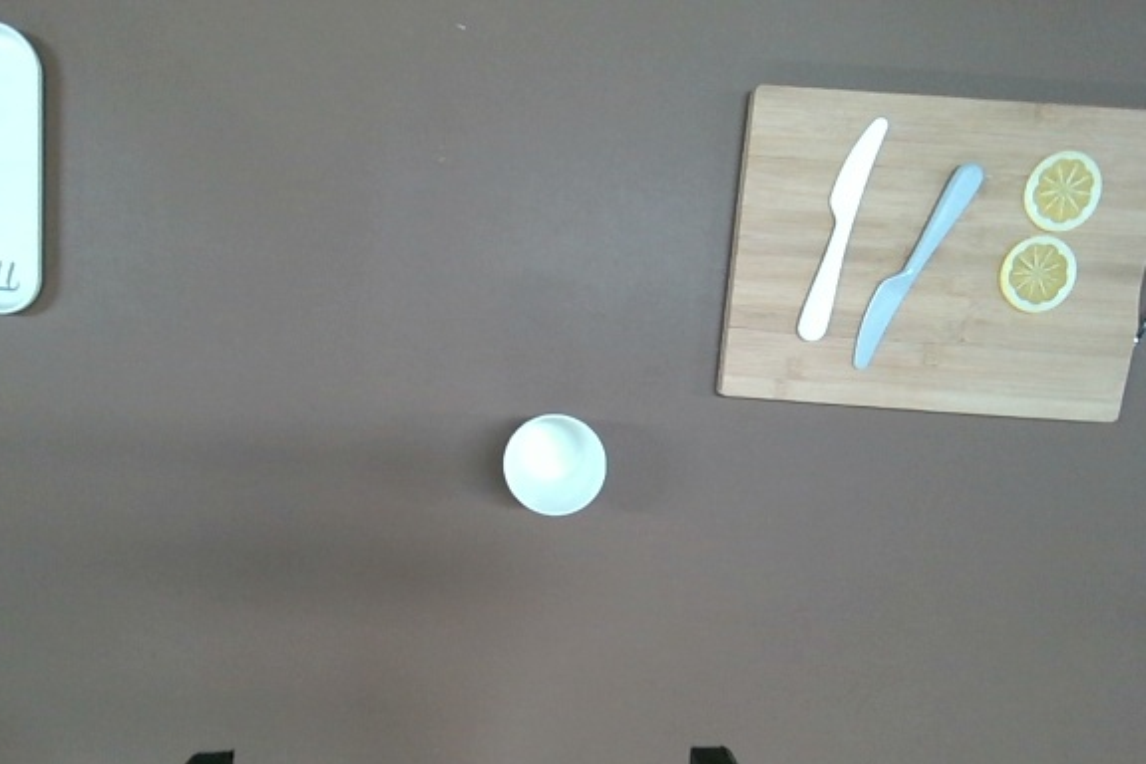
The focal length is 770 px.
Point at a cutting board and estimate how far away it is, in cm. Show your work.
Pixel: (957, 339)
Edge pixels: (925, 408), (947, 99)
Size in pixels = √((947 − 925)² + (408 − 99)²) = 310 px
True size ≈ 23.9 cm
Depth = focal length × true size / size in pixels = 770 × 23.9 / 310 = 59.4 cm
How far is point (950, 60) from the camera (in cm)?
59.0
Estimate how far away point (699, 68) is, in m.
0.59
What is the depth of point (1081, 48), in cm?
58.6
